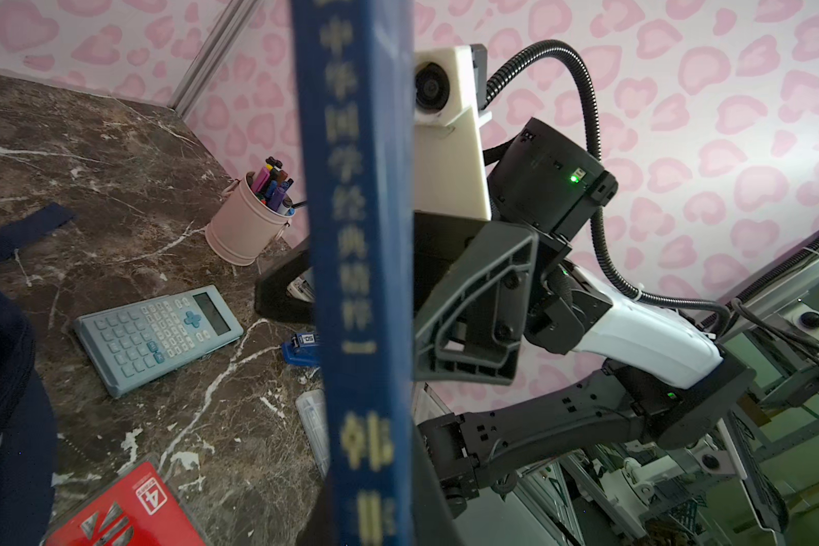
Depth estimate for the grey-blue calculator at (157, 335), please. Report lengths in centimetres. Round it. Maybe 37 cm.
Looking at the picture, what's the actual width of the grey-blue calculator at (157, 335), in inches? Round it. It's about 3 in across.
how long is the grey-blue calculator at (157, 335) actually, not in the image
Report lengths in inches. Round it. It's 6 in long.
